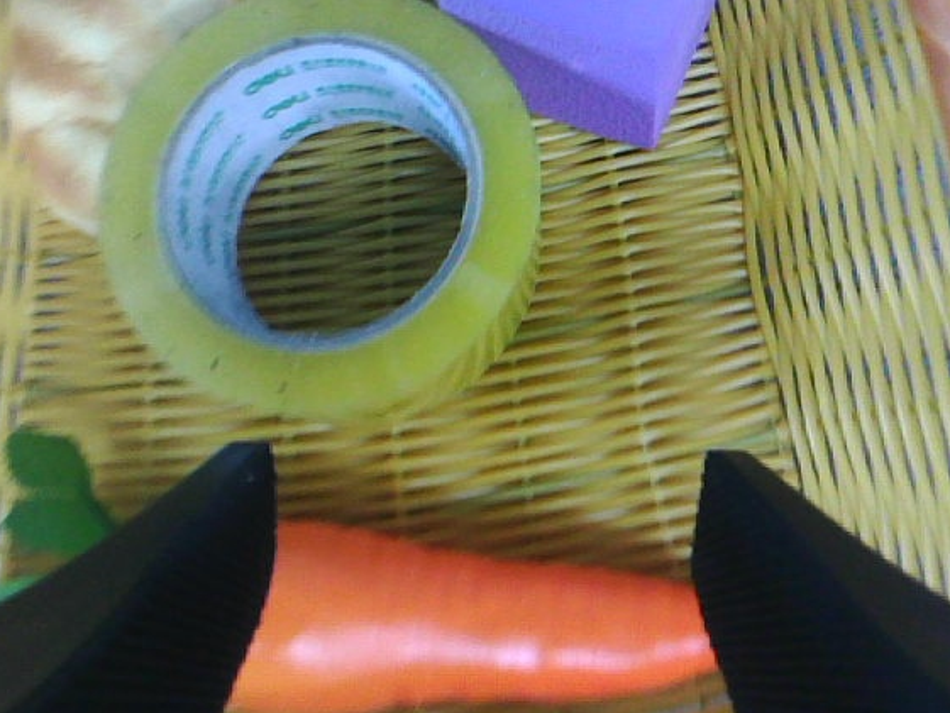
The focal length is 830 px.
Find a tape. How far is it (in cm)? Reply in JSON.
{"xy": [309, 60], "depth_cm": 22.2}
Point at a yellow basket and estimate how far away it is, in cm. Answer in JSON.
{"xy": [793, 285], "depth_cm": 22.5}
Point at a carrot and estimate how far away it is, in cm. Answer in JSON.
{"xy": [380, 620], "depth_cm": 19.4}
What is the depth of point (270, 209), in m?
0.257
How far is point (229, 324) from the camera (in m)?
0.206
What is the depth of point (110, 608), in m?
0.072
